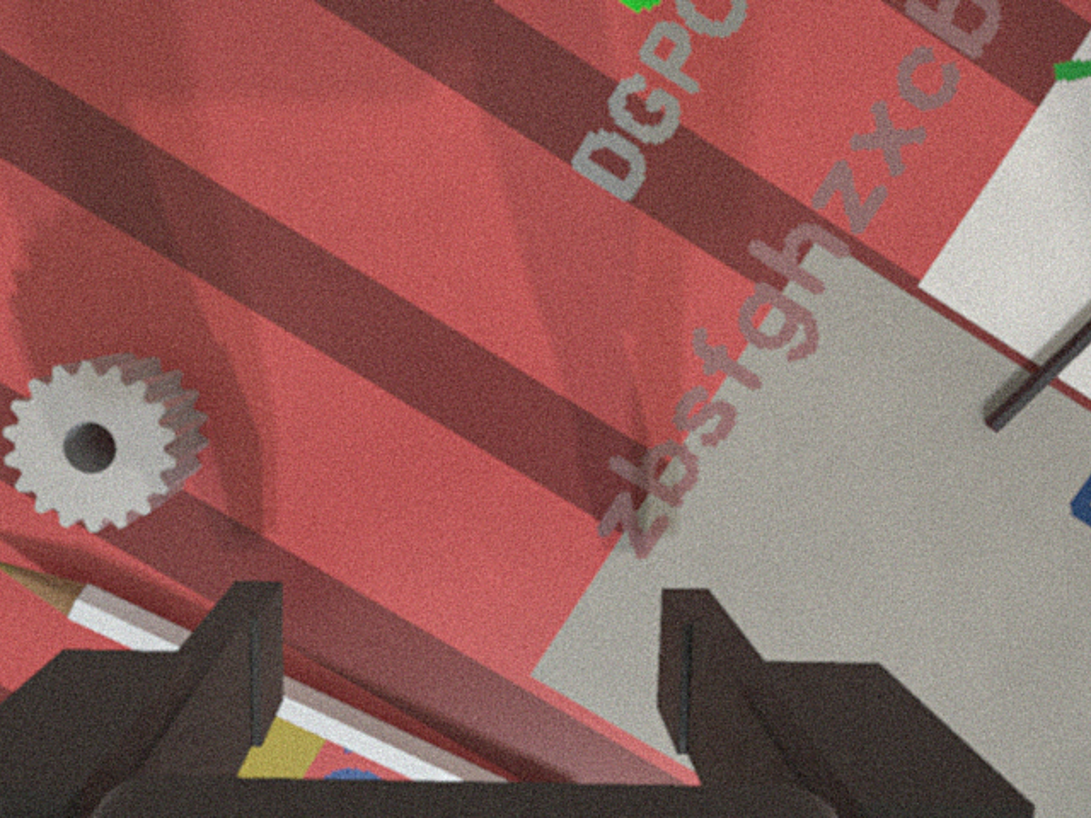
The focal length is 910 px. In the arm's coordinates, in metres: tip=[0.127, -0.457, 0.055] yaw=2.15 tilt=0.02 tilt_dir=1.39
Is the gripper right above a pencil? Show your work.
Pencil: pixel (299, 696)
Where the gripper would land: (470, 604)
Gap right in the picture ≈ -0.034 m
Gap up in the picture ≈ -0.017 m
Picture right, in the arm's axes = (cos(yaw), sin(yaw)) = (cos(2.15), sin(2.15)) = (-0.547, 0.837)
Picture up, in the arm's axes = (-sin(yaw), cos(yaw)) = (-0.837, -0.547)
Move = gap right · picture right + gap up · picture up = -0.034 · (-0.547, 0.837) + (-0.017) · (-0.837, -0.547) = (0.033, -0.019) m
New position = tip + move = (0.127, -0.457) + (0.033, -0.019) = (0.160, -0.476) m
Distance to move = √(0.033² + (-0.019)²) = 0.038 m
Lined up (within 0.02 m)? 0.038 ≥ 0.02, so no
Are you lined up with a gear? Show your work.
Gear: pixel (87, 450)
Where the gripper would land: (470, 604)
Gap right in the picture ≈ -0.072 m
Gap up in the picture ≈ 0.034 m
Picture right, in the arm's axes = (cos(yaw), sin(yaw)) = (cos(2.15), sin(2.15)) = (-0.547, 0.837)
Picture up, in the arm's axes = (-sin(yaw), cos(yaw)) = (-0.837, -0.547)
Move = gap right · picture right + gap up · picture up = -0.072 · (-0.547, 0.837) + 0.034 · (-0.837, -0.547) = (0.011, -0.079) m
New position = tip + move = (0.127, -0.457) + (0.011, -0.079) = (0.138, -0.536) m
Distance to move = √(0.011² + (-0.079)²) = 0.080 m
Lined up (within 0.02 m)? 0.080 ≥ 0.02, so no
